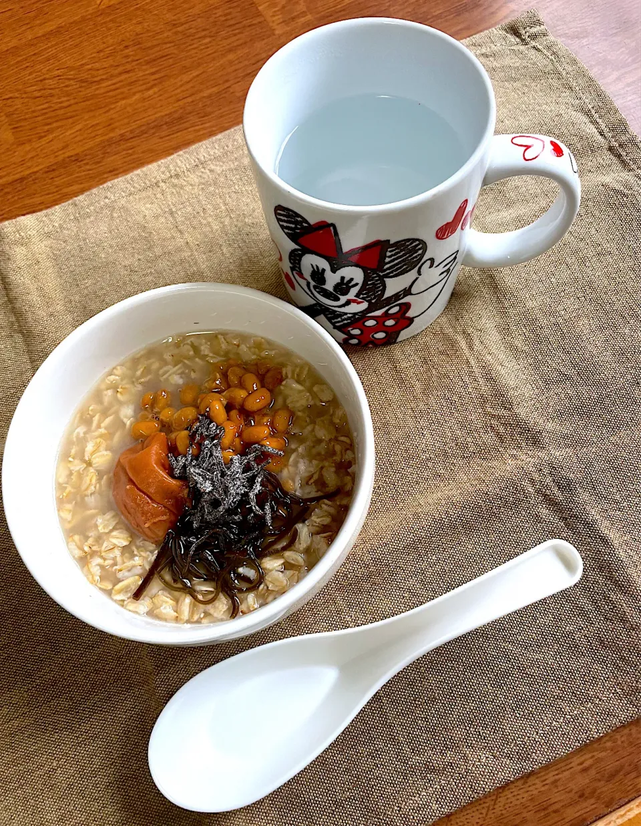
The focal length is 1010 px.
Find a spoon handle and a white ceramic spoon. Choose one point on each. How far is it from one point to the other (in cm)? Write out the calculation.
Spoon handle: at (467, 609), depth ~ 31.9 cm
White ceramic spoon: at (320, 688), depth ~ 33.0 cm
Offset across the image ~ 5.4 cm
Depth offset = 33.0 - 31.9 = 1.1 cm
Distance = sqrt(offset across the image**2 + depth offset**2) = sqrt(5.4**2 + 1.1**2) = 5.5 cm
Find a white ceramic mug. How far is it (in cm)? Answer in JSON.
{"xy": [408, 228], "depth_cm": 31.3}
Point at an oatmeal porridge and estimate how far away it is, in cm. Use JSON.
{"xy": [205, 476], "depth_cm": 33.2}
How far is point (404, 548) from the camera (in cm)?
35.1
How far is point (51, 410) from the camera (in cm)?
34.4
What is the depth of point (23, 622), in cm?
34.9
